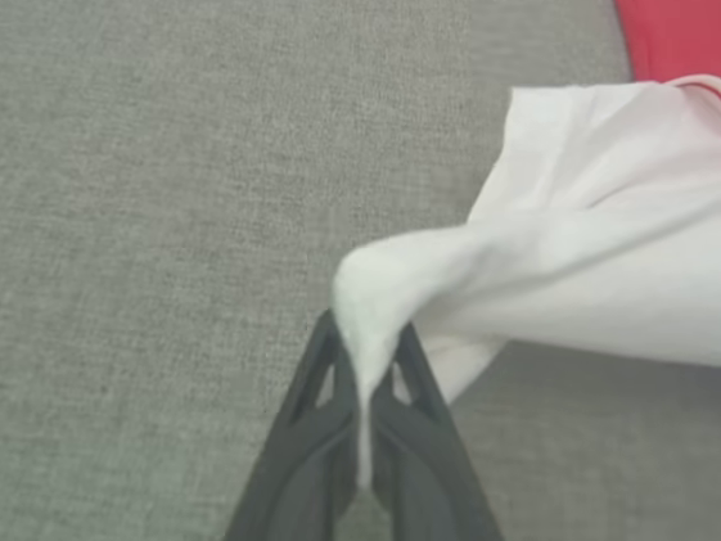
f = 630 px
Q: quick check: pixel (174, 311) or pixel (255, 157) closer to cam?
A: pixel (174, 311)
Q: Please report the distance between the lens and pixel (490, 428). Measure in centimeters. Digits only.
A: 13.7
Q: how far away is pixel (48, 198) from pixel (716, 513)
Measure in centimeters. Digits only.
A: 17.4
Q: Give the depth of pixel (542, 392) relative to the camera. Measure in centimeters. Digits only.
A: 14.3
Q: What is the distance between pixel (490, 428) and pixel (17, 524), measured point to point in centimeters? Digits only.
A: 9.5
